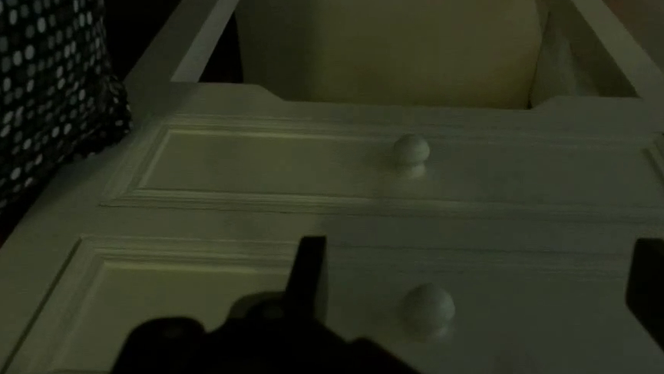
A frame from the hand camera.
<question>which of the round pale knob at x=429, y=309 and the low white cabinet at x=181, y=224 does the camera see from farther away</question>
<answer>The low white cabinet</answer>
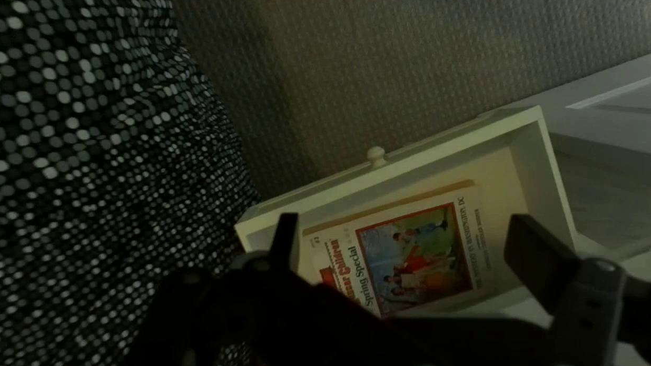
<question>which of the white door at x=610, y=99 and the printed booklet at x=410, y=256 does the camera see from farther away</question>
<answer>The white door</answer>
